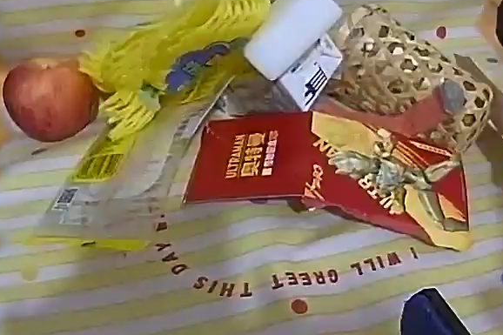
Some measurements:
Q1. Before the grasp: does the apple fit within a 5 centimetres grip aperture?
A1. no

